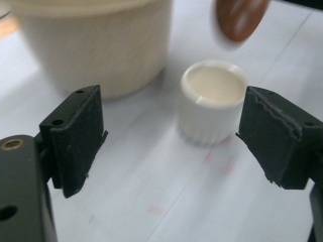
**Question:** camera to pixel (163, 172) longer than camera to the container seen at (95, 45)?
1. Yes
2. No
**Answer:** 1

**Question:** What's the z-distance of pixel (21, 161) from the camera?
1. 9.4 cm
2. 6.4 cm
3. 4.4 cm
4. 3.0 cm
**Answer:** 2

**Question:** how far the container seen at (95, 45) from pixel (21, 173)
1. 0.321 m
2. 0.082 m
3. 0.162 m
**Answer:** 3

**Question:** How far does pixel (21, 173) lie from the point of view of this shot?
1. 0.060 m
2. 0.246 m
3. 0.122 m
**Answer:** 1

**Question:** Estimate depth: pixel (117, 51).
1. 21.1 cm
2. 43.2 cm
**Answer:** 1

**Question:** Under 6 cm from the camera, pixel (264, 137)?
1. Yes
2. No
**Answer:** 2

